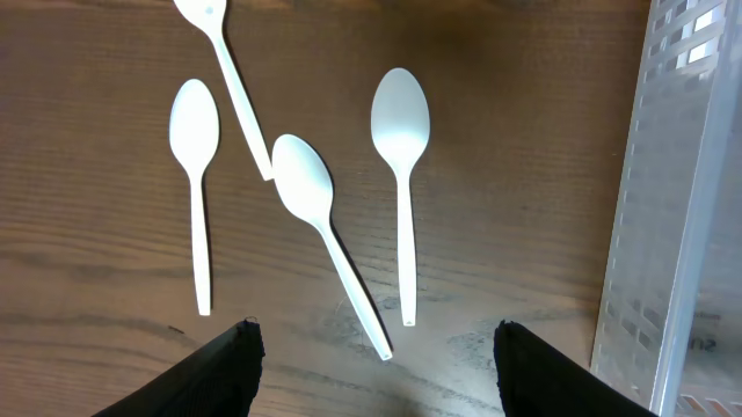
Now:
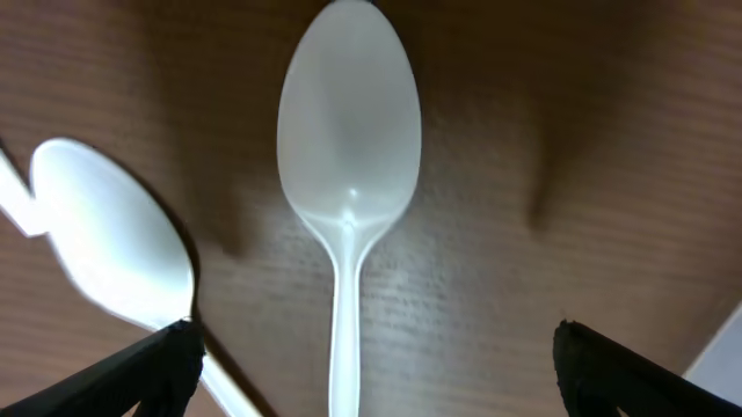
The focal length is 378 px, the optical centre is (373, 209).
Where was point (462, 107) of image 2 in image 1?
[444, 102]
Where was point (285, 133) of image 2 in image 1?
[373, 121]
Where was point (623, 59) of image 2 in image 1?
[507, 74]
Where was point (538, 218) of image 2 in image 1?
[491, 149]
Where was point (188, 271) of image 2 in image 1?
[329, 193]
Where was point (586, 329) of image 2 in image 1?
on the gripper
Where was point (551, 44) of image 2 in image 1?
[475, 73]
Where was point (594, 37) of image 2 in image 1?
[492, 67]
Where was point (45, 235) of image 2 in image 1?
[272, 180]
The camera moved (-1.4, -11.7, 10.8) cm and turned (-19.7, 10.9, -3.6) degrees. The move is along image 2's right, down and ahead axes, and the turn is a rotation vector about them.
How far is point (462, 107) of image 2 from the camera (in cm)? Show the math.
Match in image 1: (444, 102)
Lens distortion: small
Corrected for the turn = (444, 102) rotated by (19.7, -10.9, 3.6) degrees = (389, -53)
Disparity in y = -53 − 107 = -160 px
Pixels from centre = -53 − 209 = -262 px
Depth = (focal length × move down − pixels from centre × move ahead) ÷ disparity = (378 × (-11.7) − (-262) × 10.8) ÷ (-160) = (-4422.6 − (-2829.6)) ÷ (-160) = -1593 ÷ (-160) = 10.0 cm
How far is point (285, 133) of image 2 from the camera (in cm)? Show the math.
Match in image 1: (373, 121)
Lens distortion: small
Corrected for the turn = (373, 121) rotated by (19.7, -10.9, 3.6) degrees = (305, -41)
Disparity in y = -41 − 133 = -174 px
Pixels from centre = -41 − 209 = -250 px
Depth = (focal length × move down − pixels from centre × move ahead) ÷ disparity = (378 × (-11.7) − (-250) × 10.8) ÷ (-174) = (-4422.6 − (-2700)) ÷ (-174) = -1722.6 ÷ (-174) = 9.9 cm
